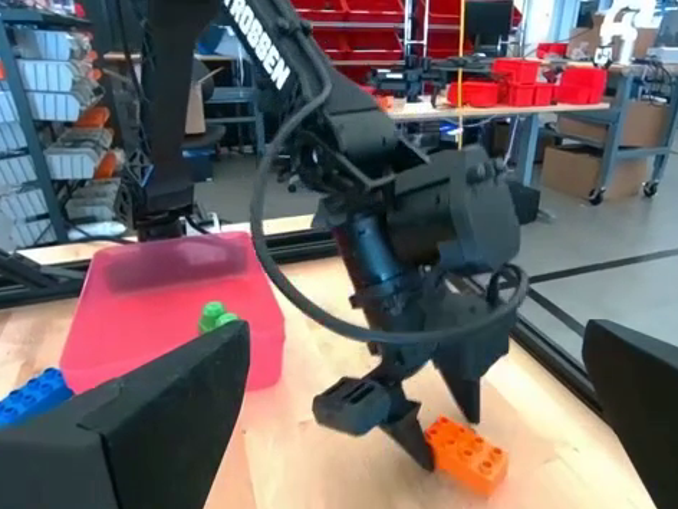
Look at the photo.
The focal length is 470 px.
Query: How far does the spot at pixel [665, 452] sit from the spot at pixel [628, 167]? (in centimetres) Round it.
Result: 387 centimetres
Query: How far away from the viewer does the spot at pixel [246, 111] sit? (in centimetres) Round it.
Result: 399 centimetres
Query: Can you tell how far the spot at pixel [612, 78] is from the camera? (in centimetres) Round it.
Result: 288 centimetres
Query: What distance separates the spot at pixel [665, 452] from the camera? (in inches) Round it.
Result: 3 inches
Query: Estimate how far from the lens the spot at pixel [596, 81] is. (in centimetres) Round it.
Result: 267 centimetres
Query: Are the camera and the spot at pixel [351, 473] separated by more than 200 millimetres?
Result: yes
